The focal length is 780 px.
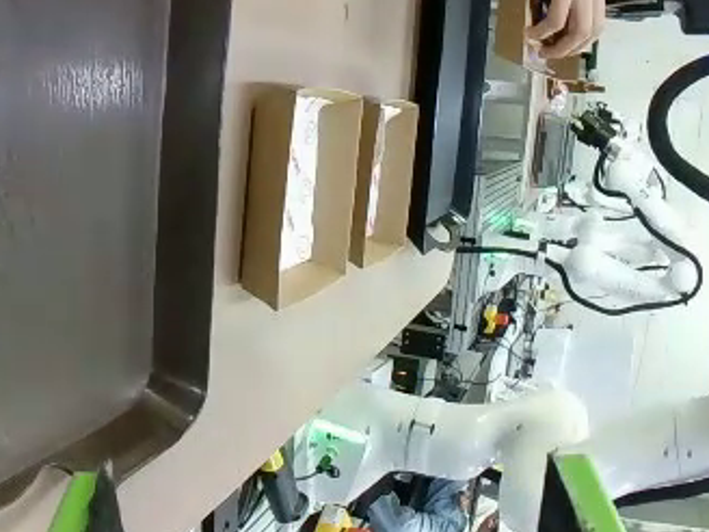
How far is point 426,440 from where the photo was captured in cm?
108.9

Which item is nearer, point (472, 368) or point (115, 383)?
point (115, 383)

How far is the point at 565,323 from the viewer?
114.46 inches

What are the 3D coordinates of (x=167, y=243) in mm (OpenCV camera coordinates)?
(-98, -11, 401)

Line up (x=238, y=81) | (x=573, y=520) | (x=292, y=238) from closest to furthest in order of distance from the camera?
(x=573, y=520) → (x=238, y=81) → (x=292, y=238)

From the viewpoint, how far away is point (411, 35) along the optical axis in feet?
2.649

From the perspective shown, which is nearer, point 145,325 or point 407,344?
point 145,325

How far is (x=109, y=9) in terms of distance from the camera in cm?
32.8

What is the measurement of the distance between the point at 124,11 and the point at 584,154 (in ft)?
9.095

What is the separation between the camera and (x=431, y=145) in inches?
33.73

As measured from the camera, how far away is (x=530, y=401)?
3.676 ft

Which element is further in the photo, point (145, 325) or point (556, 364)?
point (556, 364)

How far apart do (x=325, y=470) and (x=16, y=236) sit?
34.65 inches

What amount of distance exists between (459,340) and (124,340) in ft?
7.771

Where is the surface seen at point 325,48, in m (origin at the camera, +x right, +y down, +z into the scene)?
(-0.022, -0.166, 0.584)

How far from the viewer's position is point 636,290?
8.678ft

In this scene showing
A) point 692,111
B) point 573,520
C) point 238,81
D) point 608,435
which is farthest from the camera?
point 692,111

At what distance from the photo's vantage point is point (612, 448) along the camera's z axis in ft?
3.240

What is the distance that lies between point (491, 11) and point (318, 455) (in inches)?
27.23

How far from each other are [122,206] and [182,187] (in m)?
0.040

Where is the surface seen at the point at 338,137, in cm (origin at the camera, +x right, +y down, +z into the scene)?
(-1.3, -10.1, 61.1)

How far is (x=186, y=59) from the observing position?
38.1 centimetres

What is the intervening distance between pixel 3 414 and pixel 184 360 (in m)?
0.127
